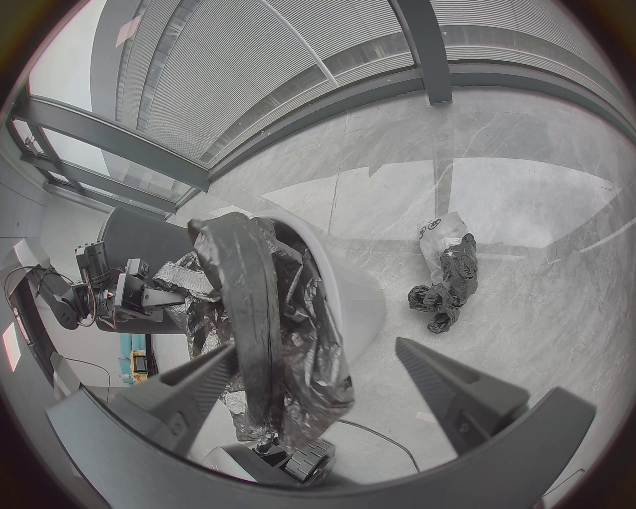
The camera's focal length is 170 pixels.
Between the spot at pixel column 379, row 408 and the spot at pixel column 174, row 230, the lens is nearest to the spot at pixel column 379, row 408.
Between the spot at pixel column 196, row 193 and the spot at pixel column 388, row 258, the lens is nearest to the spot at pixel column 388, row 258.
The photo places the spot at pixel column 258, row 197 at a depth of 65.0 centimetres.
